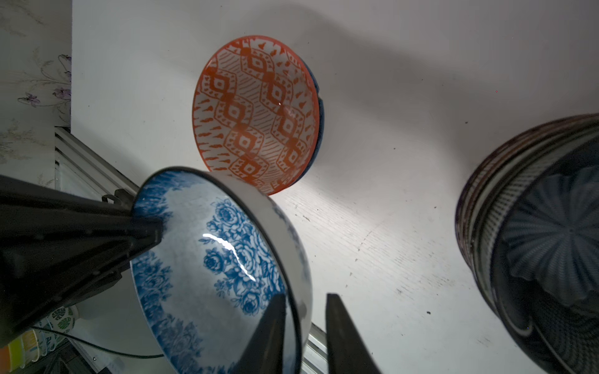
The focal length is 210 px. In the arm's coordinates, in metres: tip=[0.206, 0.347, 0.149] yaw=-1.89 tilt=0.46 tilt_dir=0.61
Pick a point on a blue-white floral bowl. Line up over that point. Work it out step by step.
Blue-white floral bowl: at (227, 257)
Going straight down, the gripper lands at: (350, 212)
Gap right in the image ~ -0.063 m
Gap up in the image ~ -0.004 m
Image right, in the arm's axes = (cos(yaw), sin(yaw)) = (cos(-1.89), sin(-1.89)) = (-0.314, -0.949)
Image up, in the arm's axes = (-sin(yaw), cos(yaw)) = (0.949, -0.314)
Move = gap right * image right + gap up * image up = -0.063 * (-0.314, -0.949) + (-0.004) * (0.949, -0.314) = (0.016, 0.061) m
New position = tip + move = (0.206, 0.347) + (0.016, 0.061) = (0.222, 0.408) m
Distance to move = sqrt(0.016**2 + 0.061**2) = 0.063 m
Already lined up (within 0.02 m)? 0.063 >= 0.02, so no
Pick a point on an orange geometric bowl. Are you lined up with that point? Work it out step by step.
Orange geometric bowl: at (256, 116)
Going straight down, the gripper lands at: (350, 212)
Gap right in the image ~ -0.096 m
Gap up in the image ~ 0.092 m
Image right, in the arm's axes = (cos(yaw), sin(yaw)) = (cos(-1.89), sin(-1.89)) = (-0.314, -0.949)
Image up, in the arm's axes = (-sin(yaw), cos(yaw)) = (0.949, -0.314)
Move = gap right * image right + gap up * image up = -0.096 * (-0.314, -0.949) + 0.092 * (0.949, -0.314) = (0.117, 0.062) m
New position = tip + move = (0.206, 0.347) + (0.117, 0.062) = (0.323, 0.409) m
Distance to move = sqrt(0.117**2 + 0.062**2) = 0.132 m
Lined up (within 0.02 m)? 0.132 >= 0.02, so no
